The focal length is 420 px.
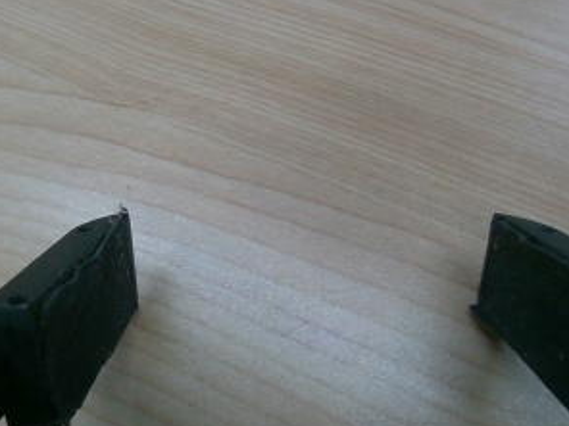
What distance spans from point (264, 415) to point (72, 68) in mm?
123

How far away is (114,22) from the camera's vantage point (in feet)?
0.483

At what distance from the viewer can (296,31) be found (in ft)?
0.474

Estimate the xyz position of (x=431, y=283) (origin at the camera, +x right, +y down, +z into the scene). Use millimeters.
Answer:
(36, 17, 104)

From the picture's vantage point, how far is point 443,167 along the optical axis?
119mm

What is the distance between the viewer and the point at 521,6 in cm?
15.0

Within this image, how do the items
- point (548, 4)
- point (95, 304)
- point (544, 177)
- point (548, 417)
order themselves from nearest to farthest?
point (95, 304) < point (548, 417) < point (544, 177) < point (548, 4)

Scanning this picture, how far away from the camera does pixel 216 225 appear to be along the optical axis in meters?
0.111

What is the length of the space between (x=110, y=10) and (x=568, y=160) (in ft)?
0.523

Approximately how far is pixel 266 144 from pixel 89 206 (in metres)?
0.053

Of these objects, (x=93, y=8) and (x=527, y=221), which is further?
(x=93, y=8)

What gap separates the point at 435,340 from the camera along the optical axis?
9.8cm

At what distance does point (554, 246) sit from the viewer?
0.228ft

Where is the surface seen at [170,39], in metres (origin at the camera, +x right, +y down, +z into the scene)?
(-0.040, -0.061, 0.143)

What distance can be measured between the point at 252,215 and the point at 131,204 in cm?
3.4

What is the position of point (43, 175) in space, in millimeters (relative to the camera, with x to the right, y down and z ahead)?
(-70, -11, 118)

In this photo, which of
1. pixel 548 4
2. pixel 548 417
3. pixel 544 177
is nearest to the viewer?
pixel 548 417

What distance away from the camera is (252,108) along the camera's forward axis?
12.9 centimetres

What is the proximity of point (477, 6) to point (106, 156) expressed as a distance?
0.451 feet

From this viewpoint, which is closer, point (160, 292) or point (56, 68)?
point (160, 292)

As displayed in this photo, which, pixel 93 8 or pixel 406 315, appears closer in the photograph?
pixel 406 315

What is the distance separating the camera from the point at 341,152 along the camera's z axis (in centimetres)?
12.2

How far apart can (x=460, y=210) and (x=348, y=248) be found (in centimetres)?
3.3
